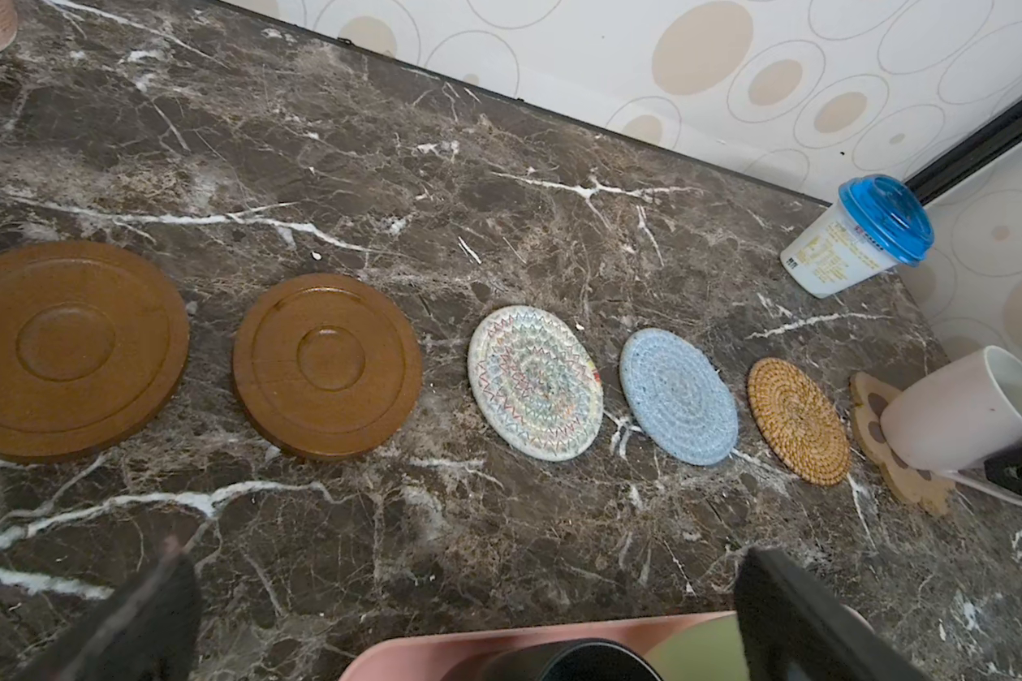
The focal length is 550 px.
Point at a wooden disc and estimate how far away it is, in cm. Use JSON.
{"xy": [56, 337], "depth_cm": 26.9}
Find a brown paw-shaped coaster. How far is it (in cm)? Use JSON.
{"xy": [922, 489], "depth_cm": 49.0}
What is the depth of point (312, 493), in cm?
28.7
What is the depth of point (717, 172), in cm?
65.9
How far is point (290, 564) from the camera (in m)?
0.266
